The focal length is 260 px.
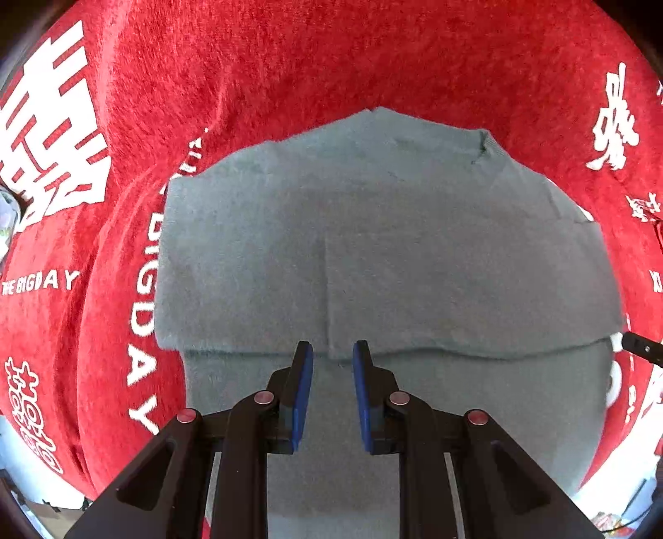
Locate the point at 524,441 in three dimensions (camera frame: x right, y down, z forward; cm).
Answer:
(14.2, 12.0, 12.1)

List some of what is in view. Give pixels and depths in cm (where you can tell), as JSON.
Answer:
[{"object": "folded grey garment", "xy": [372, 257], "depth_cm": 16.1}, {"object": "red blanket", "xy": [290, 61]}]

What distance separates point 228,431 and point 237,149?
0.862 ft

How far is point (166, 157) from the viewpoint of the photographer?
0.234 m

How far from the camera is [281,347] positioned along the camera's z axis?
145 millimetres

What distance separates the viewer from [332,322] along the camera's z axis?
0.481 ft

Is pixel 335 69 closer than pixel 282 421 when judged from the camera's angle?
No

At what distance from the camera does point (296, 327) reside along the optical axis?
150 millimetres

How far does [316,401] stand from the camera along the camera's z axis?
135mm

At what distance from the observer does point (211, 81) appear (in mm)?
162

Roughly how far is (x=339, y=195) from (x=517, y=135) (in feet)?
0.819

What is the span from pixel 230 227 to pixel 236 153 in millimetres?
87

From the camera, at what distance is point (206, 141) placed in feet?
0.742

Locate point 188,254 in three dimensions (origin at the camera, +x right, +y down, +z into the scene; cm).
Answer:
(-10.8, -2.0, 16.7)

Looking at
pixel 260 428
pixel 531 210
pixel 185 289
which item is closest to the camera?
pixel 260 428

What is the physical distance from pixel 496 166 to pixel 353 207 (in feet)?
0.573

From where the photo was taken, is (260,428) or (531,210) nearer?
(260,428)

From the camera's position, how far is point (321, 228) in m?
0.172
